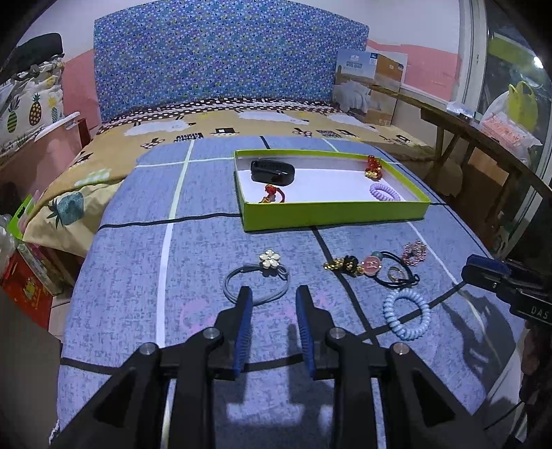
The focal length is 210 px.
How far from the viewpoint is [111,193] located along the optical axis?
414 mm

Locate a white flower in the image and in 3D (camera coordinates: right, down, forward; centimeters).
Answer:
[269, 260], at (-0.5, 3.0, 18.0)

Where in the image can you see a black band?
(273,172)

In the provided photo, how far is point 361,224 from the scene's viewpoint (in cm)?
25.0

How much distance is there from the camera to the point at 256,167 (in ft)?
0.988

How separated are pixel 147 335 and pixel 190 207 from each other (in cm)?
16.0

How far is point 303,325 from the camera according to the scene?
0.088 m

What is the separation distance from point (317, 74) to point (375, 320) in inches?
65.61

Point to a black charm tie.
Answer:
[375,269]

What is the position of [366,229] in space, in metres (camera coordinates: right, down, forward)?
(0.110, 0.006, 0.244)

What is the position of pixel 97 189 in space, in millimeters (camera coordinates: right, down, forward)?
(-459, -100, 403)

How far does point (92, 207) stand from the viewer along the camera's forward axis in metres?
0.403

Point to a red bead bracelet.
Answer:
[374,167]

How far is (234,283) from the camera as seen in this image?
171mm

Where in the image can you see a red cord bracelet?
(272, 193)

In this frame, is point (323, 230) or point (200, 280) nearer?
point (200, 280)

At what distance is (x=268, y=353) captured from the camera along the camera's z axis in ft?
0.415

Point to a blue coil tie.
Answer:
(408, 313)

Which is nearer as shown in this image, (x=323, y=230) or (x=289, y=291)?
(x=289, y=291)

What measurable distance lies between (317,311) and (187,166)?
1.054 feet

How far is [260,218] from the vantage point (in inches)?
8.38

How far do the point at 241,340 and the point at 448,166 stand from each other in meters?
1.238

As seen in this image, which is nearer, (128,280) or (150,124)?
(128,280)
